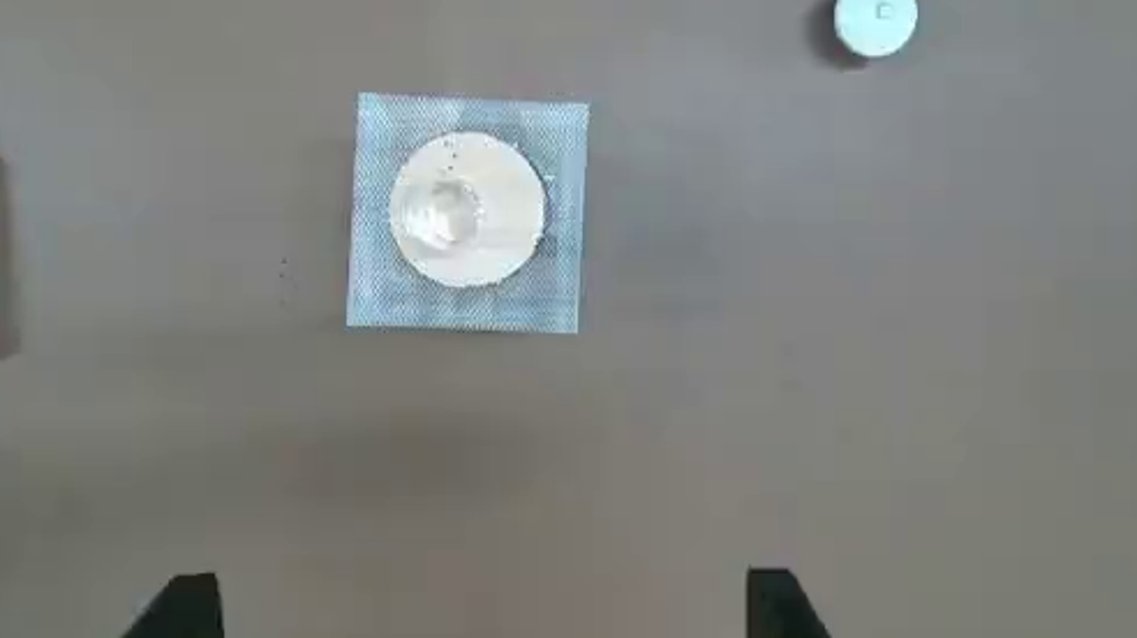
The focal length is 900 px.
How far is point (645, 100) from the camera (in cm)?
59.6
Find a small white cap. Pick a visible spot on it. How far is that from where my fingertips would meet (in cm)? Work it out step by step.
Where the fingertips would meet: pixel (492, 576), depth ≈ 15.6 cm
Small white cap: pixel (874, 5), depth ≈ 56.2 cm
Ahead = object depth − fingertip depth = 56.2 − 15.6 = 40.6 cm
Right of the fingertips ≈ 21.9 cm
Down from the fingertips ≈ -21.7 cm
Distance = √(ahead² + right² + down²) = √(40.6² + 21.9² + (-21.7)²) = 51.0 cm
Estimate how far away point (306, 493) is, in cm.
62.1
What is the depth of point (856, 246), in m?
0.598
